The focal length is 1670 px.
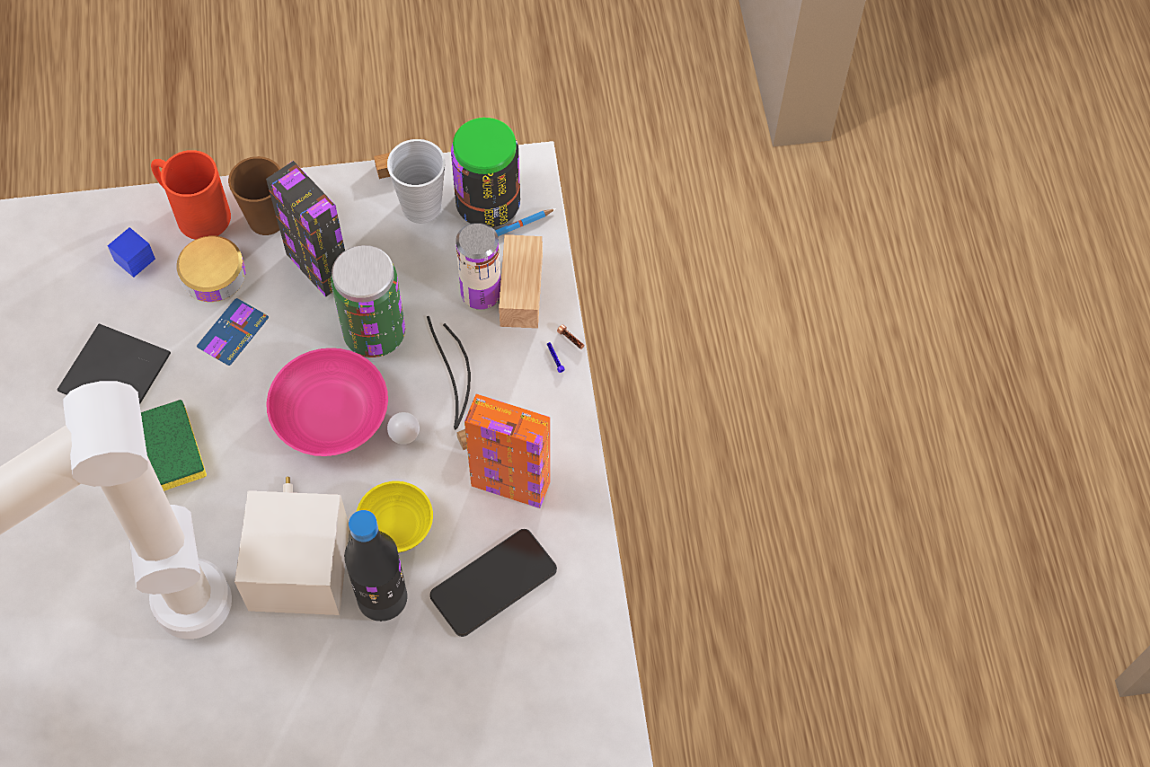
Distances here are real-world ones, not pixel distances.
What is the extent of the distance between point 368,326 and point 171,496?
12.57 inches

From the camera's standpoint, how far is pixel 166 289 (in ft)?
7.163

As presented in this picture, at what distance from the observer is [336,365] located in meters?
2.115

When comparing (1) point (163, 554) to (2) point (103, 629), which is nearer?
(1) point (163, 554)

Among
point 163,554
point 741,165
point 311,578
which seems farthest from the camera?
point 741,165

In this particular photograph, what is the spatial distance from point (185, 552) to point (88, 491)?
0.304 meters

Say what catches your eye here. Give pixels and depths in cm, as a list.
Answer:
- box [292, 552]: 191.1 cm
- bowl [327, 401]: 210.6 cm

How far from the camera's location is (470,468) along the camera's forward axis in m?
2.010

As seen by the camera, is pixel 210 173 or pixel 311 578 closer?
pixel 311 578

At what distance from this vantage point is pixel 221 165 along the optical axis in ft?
11.165

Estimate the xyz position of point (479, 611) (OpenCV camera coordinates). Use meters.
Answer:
(-0.113, 0.270, 1.977)

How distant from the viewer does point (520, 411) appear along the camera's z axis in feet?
6.243

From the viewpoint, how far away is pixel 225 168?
3400 mm

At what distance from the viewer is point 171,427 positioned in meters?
2.065

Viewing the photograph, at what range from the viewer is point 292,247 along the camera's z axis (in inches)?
85.00

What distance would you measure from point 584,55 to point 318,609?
1.877m

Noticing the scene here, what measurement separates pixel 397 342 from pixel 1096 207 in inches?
71.51

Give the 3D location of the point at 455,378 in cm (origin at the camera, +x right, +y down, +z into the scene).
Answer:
(-15.2, -0.6, 212.8)
